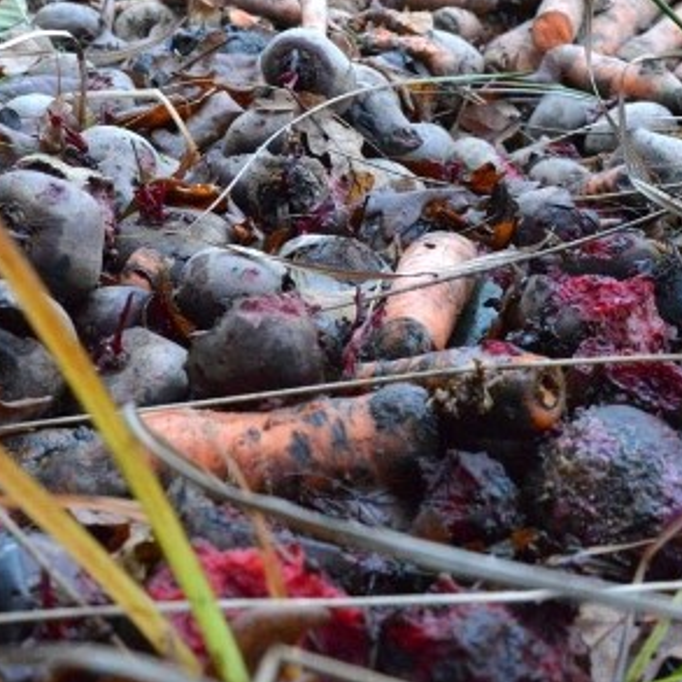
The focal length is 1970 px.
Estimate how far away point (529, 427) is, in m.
0.76
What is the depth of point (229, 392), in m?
0.81
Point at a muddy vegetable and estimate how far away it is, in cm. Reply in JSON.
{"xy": [268, 450], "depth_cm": 76.5}
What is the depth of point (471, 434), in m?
0.77
